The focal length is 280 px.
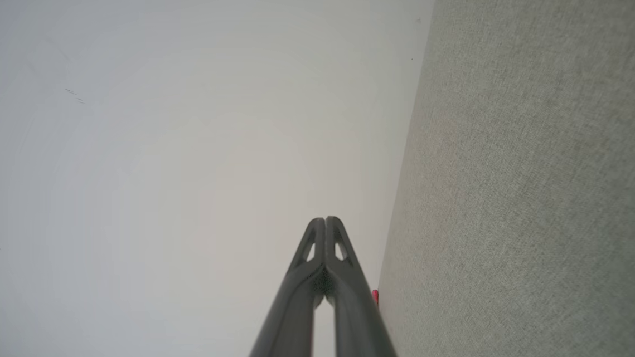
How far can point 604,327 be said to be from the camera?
120 mm

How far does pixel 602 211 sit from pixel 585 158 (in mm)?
26

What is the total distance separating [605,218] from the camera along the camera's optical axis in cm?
11.8

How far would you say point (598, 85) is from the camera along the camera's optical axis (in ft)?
0.384

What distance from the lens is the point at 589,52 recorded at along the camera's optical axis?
0.393ft

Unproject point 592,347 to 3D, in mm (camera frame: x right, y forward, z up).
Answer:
(134, 125, -83)

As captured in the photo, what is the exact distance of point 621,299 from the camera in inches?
4.41

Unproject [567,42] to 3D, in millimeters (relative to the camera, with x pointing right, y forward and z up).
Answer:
(125, 131, 68)

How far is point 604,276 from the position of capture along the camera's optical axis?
120 mm

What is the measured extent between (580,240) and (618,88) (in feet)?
0.239

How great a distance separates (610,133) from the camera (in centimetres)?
11.4

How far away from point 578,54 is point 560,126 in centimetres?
3.5

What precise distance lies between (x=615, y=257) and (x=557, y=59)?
0.329 ft

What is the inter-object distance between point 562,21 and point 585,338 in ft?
0.527

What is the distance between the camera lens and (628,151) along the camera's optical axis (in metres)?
0.107

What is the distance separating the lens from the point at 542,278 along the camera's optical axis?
15.4cm

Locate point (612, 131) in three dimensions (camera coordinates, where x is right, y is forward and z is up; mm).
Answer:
(128, 113, 21)
